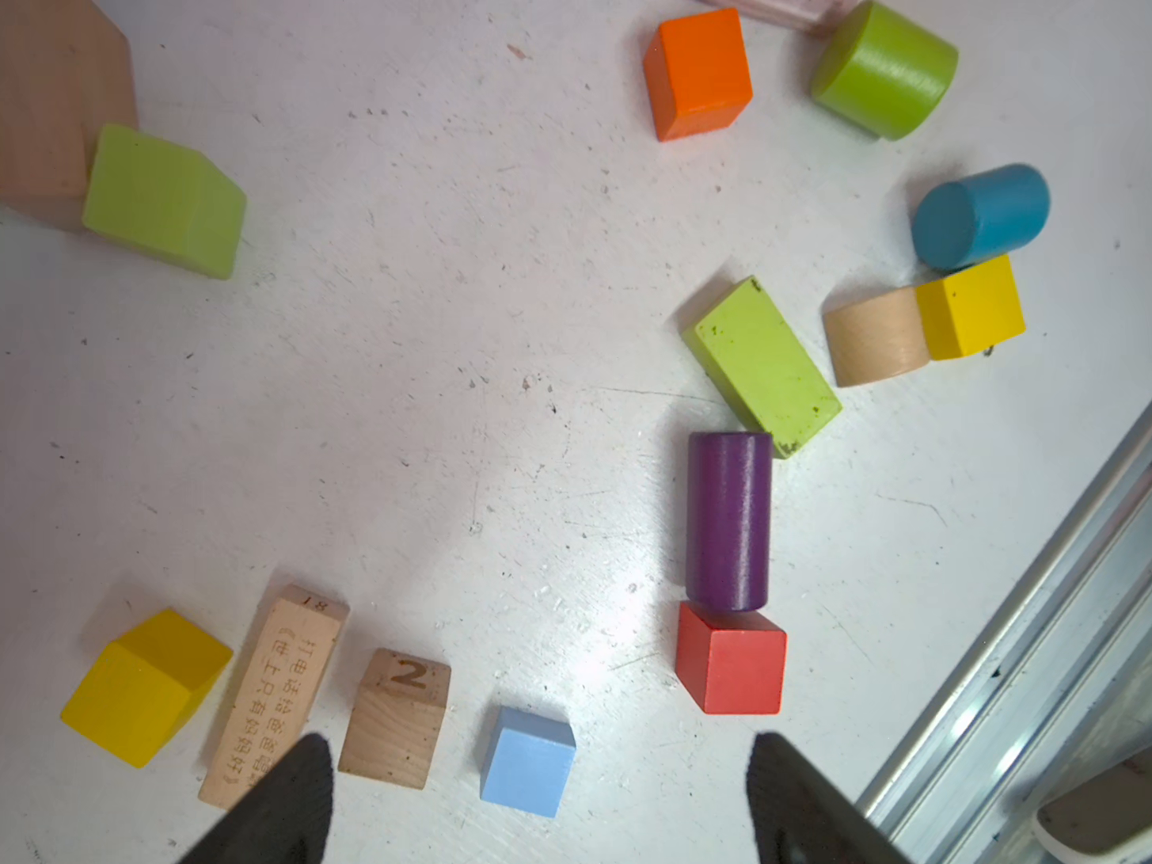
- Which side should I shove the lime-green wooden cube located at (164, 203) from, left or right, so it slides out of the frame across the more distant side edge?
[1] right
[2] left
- 2
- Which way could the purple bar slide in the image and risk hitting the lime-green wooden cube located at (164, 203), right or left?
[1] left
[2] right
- 1
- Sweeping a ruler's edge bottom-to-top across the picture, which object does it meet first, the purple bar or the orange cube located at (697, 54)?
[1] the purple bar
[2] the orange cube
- 1
